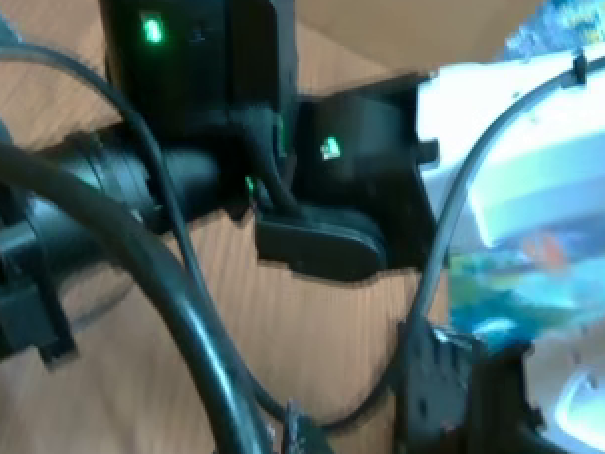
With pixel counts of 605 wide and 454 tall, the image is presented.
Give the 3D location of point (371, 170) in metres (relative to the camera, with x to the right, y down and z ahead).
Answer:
(0.026, -0.022, 0.248)

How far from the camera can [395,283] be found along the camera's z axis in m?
0.640

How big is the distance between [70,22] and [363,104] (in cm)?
47.8

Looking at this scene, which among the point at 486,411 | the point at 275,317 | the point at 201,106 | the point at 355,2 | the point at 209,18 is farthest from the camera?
the point at 355,2

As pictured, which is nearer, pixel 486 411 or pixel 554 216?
pixel 554 216

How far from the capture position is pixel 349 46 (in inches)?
33.89

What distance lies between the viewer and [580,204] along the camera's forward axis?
25.0cm

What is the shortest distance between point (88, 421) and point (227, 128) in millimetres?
266

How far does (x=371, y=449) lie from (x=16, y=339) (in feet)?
1.162

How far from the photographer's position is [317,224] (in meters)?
0.253

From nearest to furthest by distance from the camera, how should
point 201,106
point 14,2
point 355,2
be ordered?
point 201,106 < point 14,2 < point 355,2

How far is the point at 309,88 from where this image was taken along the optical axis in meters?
0.766

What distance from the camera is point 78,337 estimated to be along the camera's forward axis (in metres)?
0.456

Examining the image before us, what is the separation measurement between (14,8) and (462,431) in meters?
0.554

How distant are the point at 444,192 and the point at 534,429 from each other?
0.620ft

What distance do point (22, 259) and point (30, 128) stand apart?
373mm

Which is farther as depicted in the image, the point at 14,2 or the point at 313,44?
the point at 313,44

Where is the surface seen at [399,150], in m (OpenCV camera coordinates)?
(0.037, -0.030, 0.250)

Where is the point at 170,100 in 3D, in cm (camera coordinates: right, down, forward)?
(-5.0, -4.7, 24.0)

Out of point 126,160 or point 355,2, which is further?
point 355,2

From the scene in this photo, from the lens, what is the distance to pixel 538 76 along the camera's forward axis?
0.828 ft

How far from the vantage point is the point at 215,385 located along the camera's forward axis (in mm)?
68

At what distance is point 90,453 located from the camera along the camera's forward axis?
41.5cm
